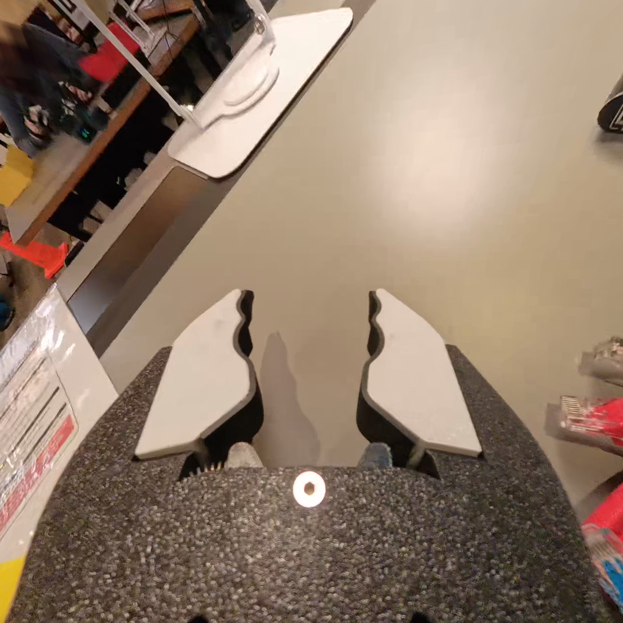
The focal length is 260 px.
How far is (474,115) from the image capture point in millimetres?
169

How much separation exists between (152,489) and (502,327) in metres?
0.145

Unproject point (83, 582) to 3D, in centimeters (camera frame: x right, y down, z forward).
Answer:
(-3.4, 4.1, 3.9)

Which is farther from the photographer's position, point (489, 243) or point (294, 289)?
point (294, 289)

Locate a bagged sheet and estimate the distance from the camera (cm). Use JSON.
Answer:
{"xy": [30, 404], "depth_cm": 27.4}

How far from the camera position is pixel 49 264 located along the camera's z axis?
8.289ft

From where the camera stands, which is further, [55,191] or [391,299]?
[55,191]

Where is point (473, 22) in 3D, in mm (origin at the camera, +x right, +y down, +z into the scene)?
(121, -216, 196)

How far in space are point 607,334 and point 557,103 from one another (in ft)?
0.445

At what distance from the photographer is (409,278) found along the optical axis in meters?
0.151

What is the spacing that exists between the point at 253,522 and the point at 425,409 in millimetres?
48

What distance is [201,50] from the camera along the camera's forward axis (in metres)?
1.391

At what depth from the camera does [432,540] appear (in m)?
0.043

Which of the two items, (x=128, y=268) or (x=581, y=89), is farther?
(x=128, y=268)

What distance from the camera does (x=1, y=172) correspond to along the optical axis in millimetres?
1201

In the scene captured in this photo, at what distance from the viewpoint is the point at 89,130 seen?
1097mm

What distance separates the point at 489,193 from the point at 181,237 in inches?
10.21

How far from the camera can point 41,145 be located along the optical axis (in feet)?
4.732
